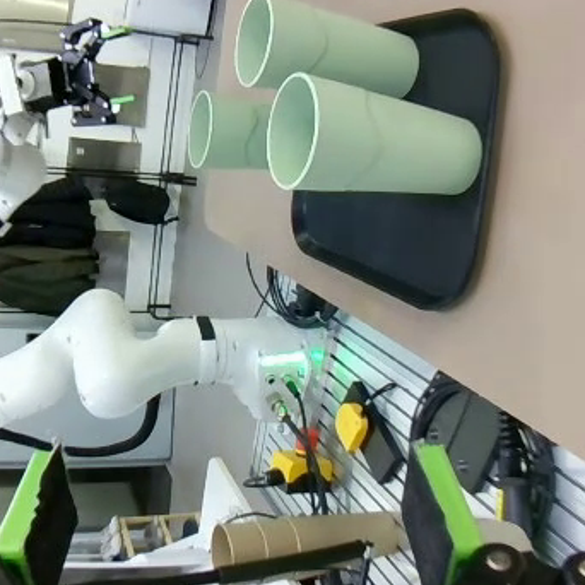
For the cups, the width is 75 mm.
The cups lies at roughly 432 mm from the camera.
